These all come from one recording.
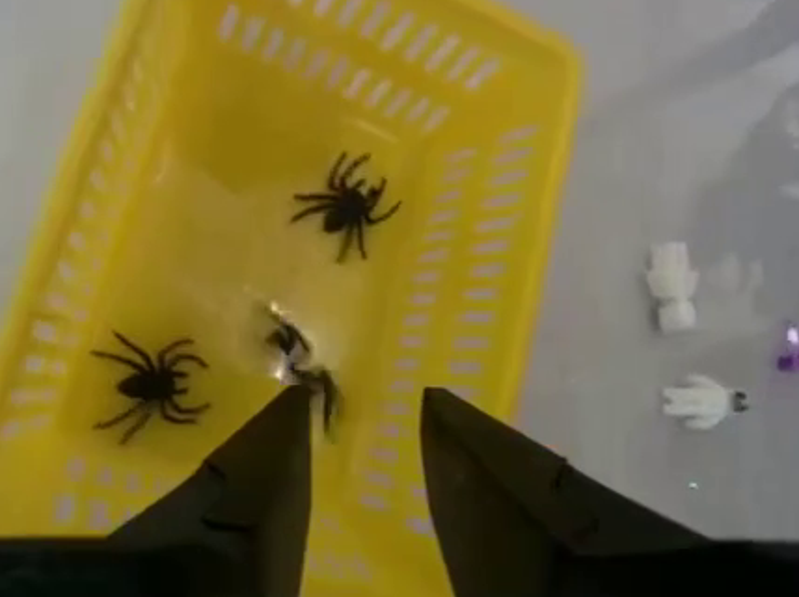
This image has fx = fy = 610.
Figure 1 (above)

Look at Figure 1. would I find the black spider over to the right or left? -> Left.
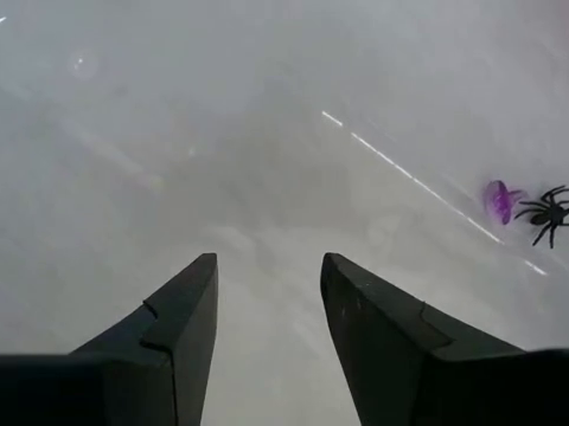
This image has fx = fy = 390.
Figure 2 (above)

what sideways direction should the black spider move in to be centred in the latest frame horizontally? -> Left.
